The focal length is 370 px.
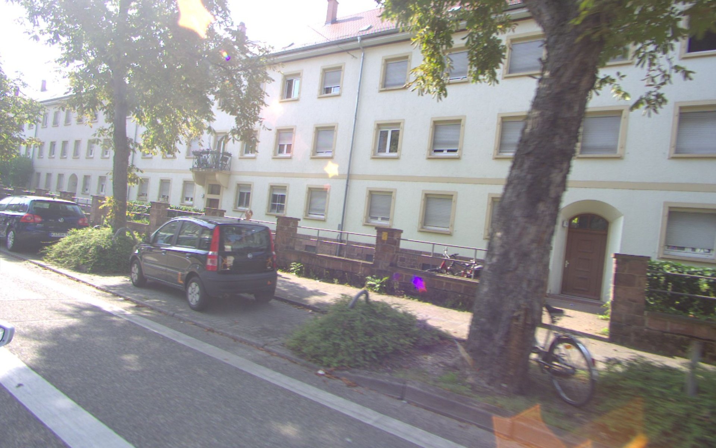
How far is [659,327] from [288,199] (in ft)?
53.1

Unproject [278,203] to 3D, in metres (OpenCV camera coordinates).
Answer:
(-4.46, -1.59, 20.07)

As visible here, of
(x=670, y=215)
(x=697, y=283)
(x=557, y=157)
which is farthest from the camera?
(x=670, y=215)

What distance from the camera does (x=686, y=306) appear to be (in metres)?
6.89

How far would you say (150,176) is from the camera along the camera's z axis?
26601 mm

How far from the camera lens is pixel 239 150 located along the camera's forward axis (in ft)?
71.1

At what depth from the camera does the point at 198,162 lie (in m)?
22.6

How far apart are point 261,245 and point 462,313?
4.47m

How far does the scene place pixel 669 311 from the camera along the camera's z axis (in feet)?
22.2

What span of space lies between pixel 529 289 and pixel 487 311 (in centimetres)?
50

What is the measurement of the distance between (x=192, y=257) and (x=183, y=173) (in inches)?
823

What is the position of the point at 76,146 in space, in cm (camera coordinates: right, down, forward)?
(-2576, -763, 3350)

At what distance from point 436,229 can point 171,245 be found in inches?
430

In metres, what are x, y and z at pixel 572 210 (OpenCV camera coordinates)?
(7.52, -0.81, 12.96)

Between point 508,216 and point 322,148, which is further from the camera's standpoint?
point 322,148

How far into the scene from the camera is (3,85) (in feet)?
44.5

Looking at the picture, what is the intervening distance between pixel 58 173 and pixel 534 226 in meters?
43.6

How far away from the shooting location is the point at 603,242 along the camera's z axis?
41.9 feet

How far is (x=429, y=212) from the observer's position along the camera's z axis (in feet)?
51.0

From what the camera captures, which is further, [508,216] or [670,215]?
[670,215]

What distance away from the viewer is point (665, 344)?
21.3ft

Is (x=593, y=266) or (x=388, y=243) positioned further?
(x=593, y=266)

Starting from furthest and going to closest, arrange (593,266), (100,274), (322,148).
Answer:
(322,148) → (593,266) → (100,274)
